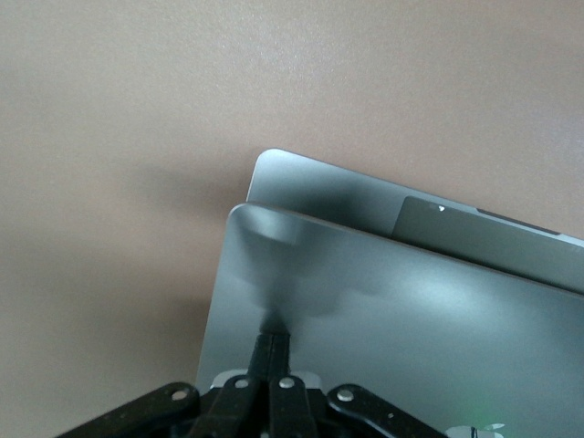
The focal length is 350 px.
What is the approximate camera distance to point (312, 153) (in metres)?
0.196

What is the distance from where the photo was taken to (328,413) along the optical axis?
0.108m

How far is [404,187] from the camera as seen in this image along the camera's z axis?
194 mm

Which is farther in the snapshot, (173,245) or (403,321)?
(173,245)

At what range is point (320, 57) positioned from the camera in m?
0.183

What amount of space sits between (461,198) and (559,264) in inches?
2.87

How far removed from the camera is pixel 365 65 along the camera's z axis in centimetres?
18.4

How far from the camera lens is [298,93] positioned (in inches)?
7.39

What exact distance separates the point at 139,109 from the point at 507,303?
213 millimetres

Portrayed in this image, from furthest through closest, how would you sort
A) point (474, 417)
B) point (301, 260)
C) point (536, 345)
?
1. point (474, 417)
2. point (536, 345)
3. point (301, 260)

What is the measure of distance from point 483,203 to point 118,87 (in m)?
0.212

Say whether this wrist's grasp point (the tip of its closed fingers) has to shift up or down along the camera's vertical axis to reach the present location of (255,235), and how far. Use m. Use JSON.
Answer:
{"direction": "up", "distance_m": 0.057}

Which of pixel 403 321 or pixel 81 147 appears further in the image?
pixel 81 147

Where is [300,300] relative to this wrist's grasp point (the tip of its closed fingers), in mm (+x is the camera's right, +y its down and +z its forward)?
(13, -26, 1)

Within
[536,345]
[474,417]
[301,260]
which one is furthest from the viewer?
[474,417]

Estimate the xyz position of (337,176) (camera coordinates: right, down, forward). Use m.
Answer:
(0.023, -0.025, 0.191)

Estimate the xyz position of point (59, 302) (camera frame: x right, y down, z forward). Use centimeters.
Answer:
(-14.5, 4.9, 21.7)

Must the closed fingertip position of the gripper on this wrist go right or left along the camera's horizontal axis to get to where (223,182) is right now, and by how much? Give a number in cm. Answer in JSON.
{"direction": "left", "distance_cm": 3.0}

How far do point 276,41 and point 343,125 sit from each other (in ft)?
0.181

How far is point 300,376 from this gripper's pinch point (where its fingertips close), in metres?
0.016

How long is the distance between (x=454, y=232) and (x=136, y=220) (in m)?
0.183

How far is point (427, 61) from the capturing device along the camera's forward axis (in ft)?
0.604

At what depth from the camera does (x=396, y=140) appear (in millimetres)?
194

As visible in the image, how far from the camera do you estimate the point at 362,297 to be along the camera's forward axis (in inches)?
6.53

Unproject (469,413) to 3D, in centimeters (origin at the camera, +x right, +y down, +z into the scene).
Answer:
(10.0, 10.9, 20.0)

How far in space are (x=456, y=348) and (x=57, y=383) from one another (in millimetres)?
248
